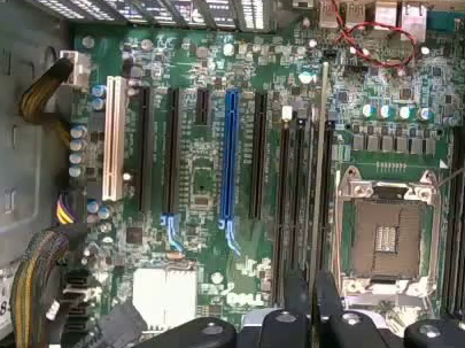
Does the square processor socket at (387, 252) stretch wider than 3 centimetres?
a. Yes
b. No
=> a
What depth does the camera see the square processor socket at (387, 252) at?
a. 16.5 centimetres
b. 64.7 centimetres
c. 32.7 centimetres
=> c
